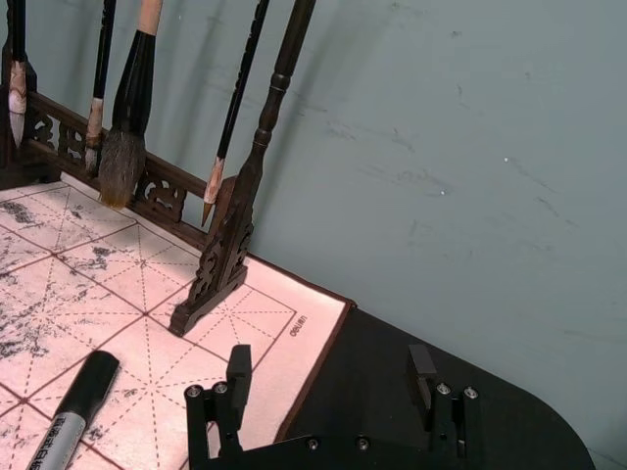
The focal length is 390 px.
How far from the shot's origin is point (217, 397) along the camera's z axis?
139mm

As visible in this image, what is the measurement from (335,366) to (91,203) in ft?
1.019

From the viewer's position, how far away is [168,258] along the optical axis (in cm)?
38.0

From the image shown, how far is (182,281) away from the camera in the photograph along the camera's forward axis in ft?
1.175

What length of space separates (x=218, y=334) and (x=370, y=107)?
244 millimetres

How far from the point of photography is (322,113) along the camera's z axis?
37.4cm

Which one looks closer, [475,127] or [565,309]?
[475,127]

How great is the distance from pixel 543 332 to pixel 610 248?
10.2 centimetres

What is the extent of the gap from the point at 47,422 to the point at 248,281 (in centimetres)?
20.7

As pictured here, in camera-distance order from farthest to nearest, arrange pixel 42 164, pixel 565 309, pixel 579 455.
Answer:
pixel 42 164 → pixel 565 309 → pixel 579 455

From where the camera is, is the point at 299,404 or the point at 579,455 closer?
the point at 299,404

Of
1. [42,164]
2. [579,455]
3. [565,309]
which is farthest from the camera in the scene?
[42,164]

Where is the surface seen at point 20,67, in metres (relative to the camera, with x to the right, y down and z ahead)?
(-0.243, -0.141, 0.319)

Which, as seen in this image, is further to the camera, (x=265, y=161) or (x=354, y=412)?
(x=265, y=161)

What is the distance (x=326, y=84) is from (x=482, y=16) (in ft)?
0.461

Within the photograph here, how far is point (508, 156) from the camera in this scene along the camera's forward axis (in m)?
0.339

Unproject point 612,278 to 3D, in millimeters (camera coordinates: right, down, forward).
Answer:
(275, 40, 348)

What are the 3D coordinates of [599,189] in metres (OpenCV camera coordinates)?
(0.246, -0.039, 0.327)

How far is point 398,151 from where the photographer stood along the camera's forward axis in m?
0.366

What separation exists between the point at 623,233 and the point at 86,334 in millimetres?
441

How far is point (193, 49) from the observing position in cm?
38.7

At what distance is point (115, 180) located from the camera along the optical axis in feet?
0.990

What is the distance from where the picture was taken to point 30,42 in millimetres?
443
